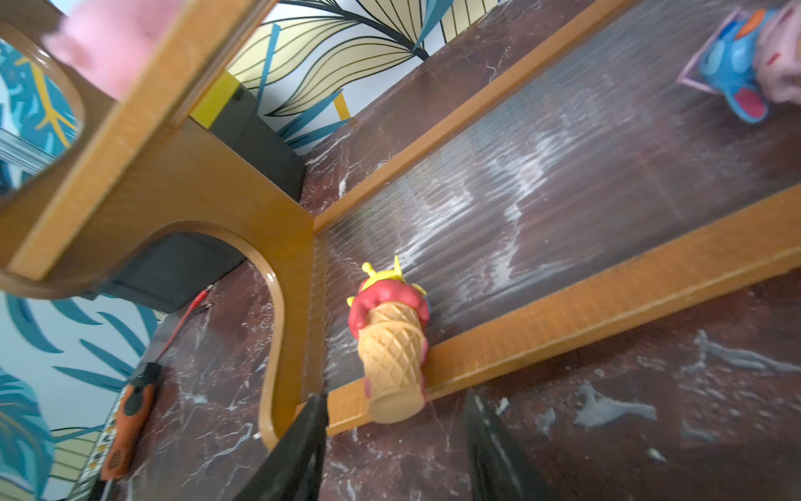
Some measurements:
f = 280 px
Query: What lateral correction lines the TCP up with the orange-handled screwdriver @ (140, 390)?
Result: That's 32.4 cm to the left.
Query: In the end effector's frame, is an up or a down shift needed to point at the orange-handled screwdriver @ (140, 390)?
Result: It's down.
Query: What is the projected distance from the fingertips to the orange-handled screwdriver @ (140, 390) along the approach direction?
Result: Roughly 17.8 cm ahead of the tips.
